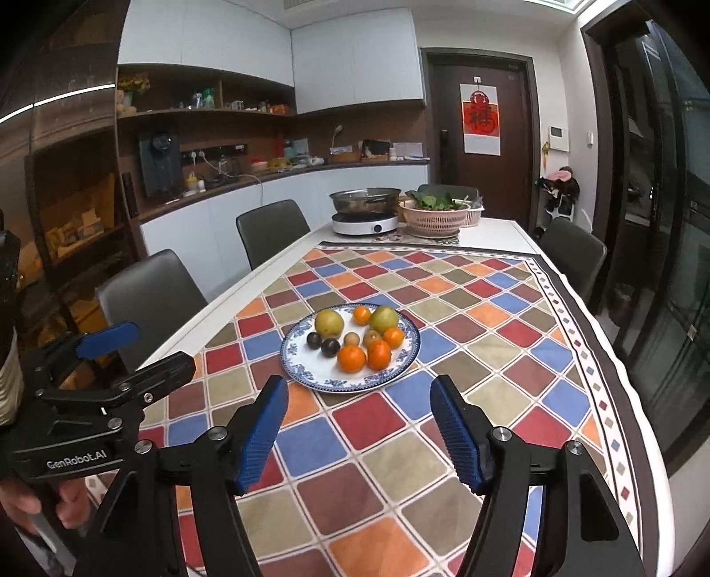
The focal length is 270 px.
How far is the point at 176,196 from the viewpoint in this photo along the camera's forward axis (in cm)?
119.5

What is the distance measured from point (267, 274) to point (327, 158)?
187.7cm

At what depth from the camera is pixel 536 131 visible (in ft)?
5.081

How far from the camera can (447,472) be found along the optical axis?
0.772ft

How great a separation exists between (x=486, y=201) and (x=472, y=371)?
2.285m

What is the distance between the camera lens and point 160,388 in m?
0.103

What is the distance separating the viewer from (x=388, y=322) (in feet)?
1.387

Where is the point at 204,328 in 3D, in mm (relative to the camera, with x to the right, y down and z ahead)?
(-326, 47, 511)

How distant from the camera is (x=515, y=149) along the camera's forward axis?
1.822m

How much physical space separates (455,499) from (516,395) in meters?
0.169

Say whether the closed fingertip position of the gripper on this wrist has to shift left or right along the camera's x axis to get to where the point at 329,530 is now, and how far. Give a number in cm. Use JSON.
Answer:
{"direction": "left", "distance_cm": 2.9}

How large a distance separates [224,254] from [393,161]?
138.8 centimetres

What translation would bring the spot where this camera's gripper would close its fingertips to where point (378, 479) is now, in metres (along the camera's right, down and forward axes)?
(0.019, 0.140, 0.109)

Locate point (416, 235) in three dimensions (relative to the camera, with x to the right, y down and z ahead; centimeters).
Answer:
(19.5, -24.0, 89.5)

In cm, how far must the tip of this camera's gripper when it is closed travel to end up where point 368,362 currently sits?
24.4

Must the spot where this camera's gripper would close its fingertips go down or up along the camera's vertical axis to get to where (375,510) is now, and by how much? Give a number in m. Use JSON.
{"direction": "down", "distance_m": 0.158}

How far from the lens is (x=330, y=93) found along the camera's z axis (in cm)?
163.1

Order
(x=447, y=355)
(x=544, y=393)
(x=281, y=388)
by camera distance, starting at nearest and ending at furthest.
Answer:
1. (x=281, y=388)
2. (x=544, y=393)
3. (x=447, y=355)

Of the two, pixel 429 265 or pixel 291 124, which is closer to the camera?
pixel 429 265

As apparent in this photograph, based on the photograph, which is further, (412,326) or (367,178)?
(367,178)

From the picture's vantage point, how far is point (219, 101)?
3.732ft

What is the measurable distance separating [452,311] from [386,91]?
188.2 centimetres

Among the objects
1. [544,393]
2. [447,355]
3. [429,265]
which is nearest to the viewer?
[544,393]

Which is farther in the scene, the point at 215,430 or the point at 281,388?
the point at 281,388

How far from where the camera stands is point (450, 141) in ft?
6.508

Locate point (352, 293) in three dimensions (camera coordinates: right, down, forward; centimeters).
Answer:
(-1.5, -2.6, 58.6)

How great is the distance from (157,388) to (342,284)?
0.538 meters
